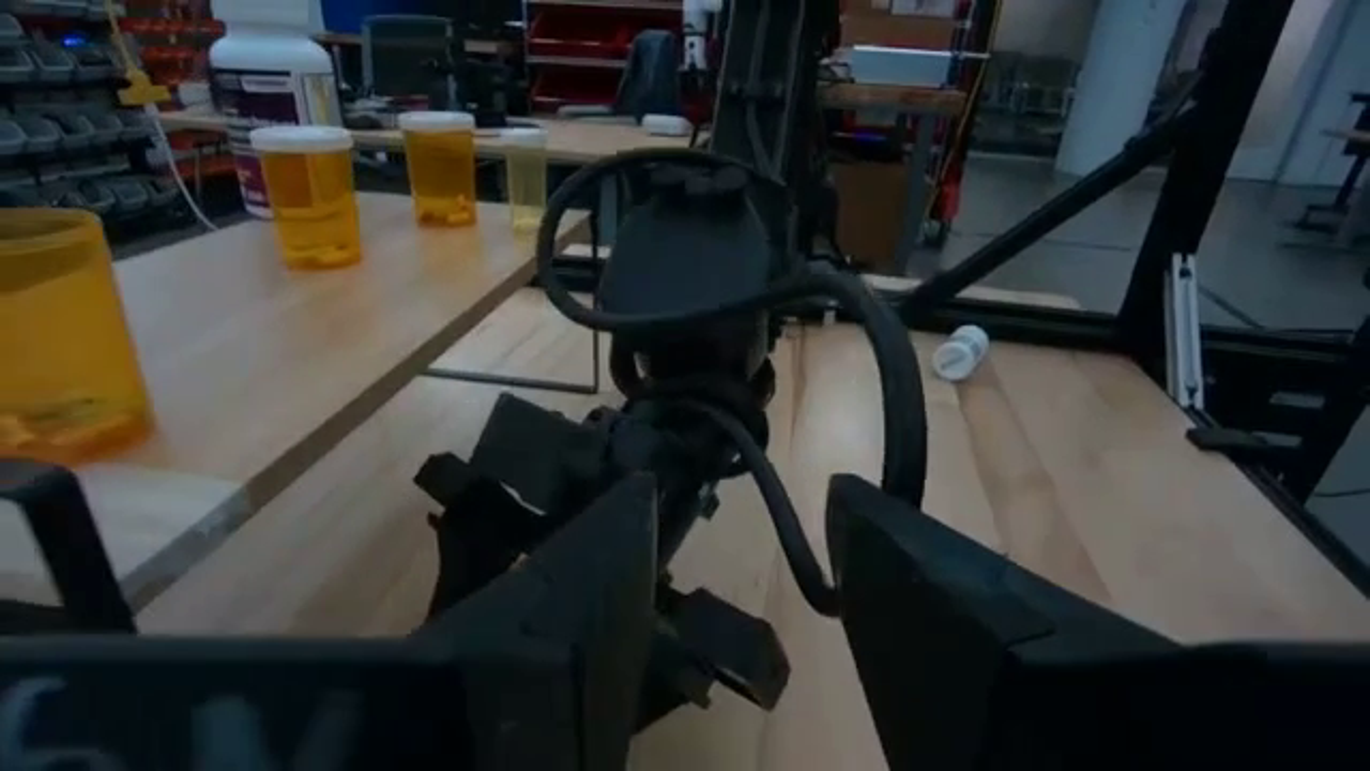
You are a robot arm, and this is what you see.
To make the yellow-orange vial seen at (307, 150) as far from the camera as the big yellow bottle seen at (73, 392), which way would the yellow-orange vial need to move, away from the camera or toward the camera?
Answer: Toward the camera
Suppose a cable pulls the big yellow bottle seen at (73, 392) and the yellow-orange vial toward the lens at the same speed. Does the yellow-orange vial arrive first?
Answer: No
